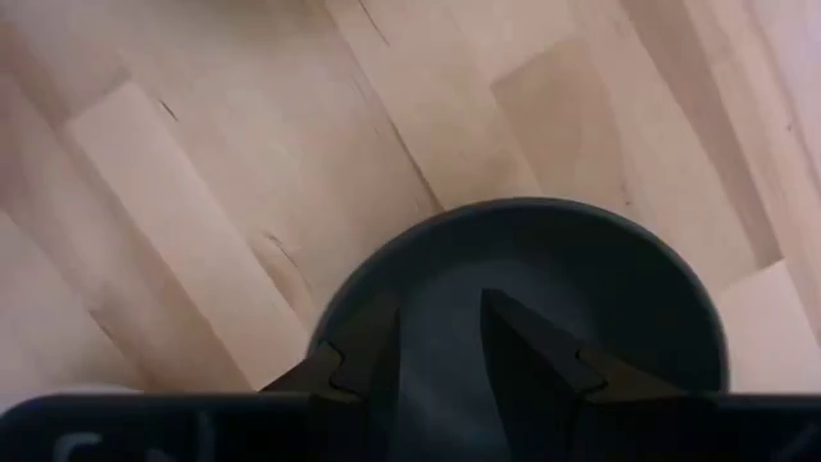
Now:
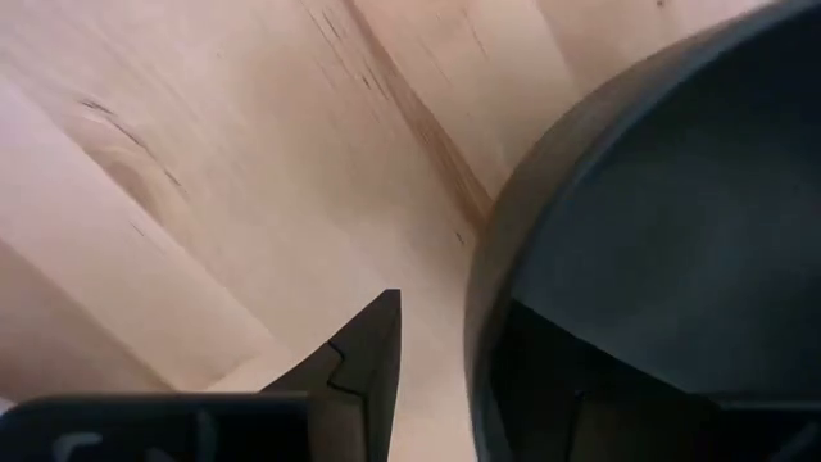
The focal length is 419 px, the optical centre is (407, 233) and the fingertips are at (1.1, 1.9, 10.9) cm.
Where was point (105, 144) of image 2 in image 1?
[271, 258]
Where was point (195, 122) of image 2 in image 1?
[327, 252]
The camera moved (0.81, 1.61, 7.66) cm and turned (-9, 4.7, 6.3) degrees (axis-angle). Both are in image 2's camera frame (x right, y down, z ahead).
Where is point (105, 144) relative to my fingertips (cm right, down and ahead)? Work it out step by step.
Same point in image 1: (271, 258)
Lens distortion: small
Corrected for the turn = (271, 258) rotated by (9, -4.7, -6.3) degrees = (232, 209)
Disparity in x = 232 - 105 = 127 px
Pixels from centre = 232 - 407 = -175 px
Depth = (focal length × move right - pixels from centre × move ahead) / disparity = (419 × 0.81 - (-175) × 7.66) / 127 = (339.39 - (-1340.5)) / 127 = 1679.89 / 127 = 13.2 cm
Right of the camera = (x - centre x) × depth / focal length = (105 - 407) × 13.2 / 419 = -9.5 cm
Down from the camera = (y - centre y) × depth / focal length = (144 - 233) × 13.2 / 419 = -2.8 cm
Offset = (right, down, depth) - fingertips = (-9.5, -2.8, 13.2) - (1.1, 1.9, 10.9) = (-10.6, -4.7, 2.3) cm
Between the fingers? no
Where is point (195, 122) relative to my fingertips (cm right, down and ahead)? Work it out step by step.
Same point in image 1: (327, 252)
Lens distortion: small
Corrected for the turn = (327, 252) rotated by (9, -4.7, -6.3) degrees = (289, 197)
Disparity in x = 289 - 195 = 94 px
Pixels from centre = 289 - 407 = -118 px
Depth = (focal length × move right - pixels from centre × move ahead) / disparity = (419 × 0.81 - (-118) × 7.66) / 94 = (339.39 - (-903.88)) / 94 = 1243.27 / 94 = 13.2 cm
Right of the camera = (x - centre x) × depth / focal length = (195 - 407) × 13.2 / 419 = -6.7 cm
Down from the camera = (y - centre y) × depth / focal length = (122 - 233) × 13.2 / 419 = -3.5 cm
Offset = (right, down, depth) - fingertips = (-6.7, -3.5, 13.2) - (1.1, 1.9, 10.9) = (-7.8, -5.4, 2.3) cm
Between the fingers? no
